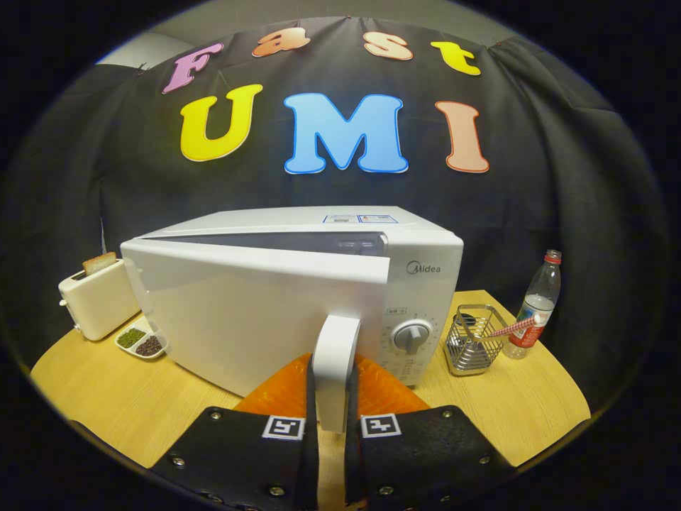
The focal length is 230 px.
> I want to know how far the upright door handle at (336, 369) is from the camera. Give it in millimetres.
105 mm
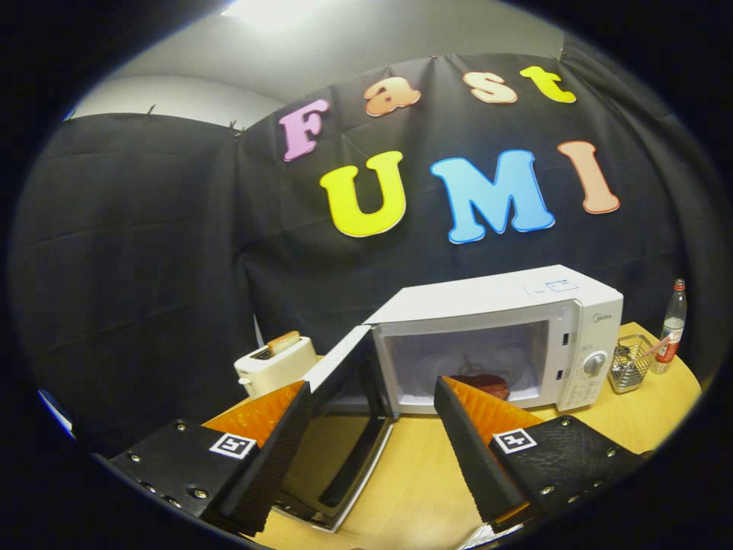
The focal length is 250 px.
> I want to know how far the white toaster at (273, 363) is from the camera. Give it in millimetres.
486 mm
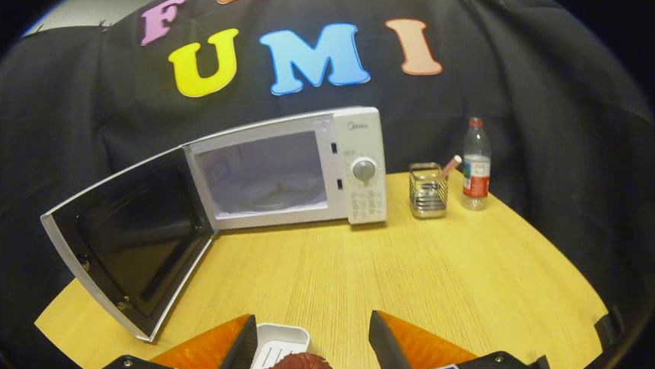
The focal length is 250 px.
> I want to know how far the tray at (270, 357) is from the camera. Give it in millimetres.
201 mm
